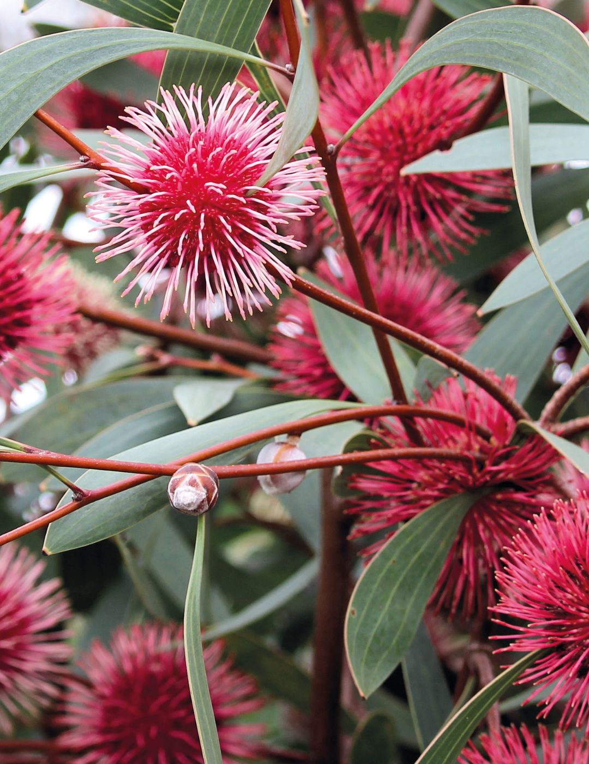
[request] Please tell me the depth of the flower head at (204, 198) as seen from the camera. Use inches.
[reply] 9.8 inches.
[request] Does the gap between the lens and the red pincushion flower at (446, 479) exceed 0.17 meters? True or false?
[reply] True.
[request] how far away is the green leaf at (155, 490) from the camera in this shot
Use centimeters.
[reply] 26.2 centimeters.
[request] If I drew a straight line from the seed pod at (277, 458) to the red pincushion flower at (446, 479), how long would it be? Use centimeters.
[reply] 5.0 centimeters.
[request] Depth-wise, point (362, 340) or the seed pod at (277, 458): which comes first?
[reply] The seed pod at (277, 458).
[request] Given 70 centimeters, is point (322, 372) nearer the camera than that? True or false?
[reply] True.
